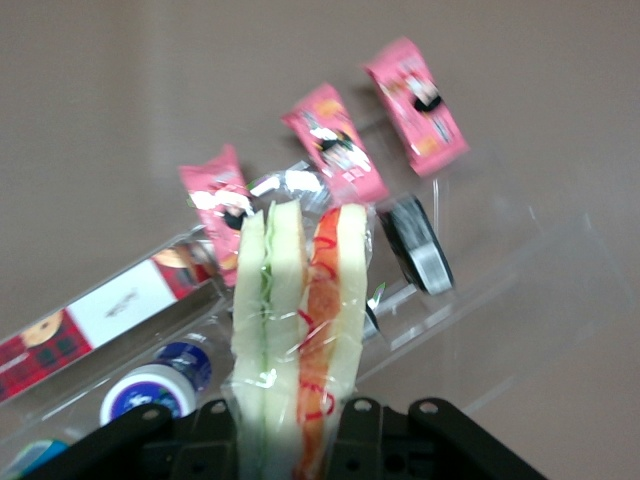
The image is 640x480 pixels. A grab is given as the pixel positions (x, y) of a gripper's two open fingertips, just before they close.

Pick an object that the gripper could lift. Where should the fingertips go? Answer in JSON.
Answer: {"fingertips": [[383, 260], [437, 232]]}

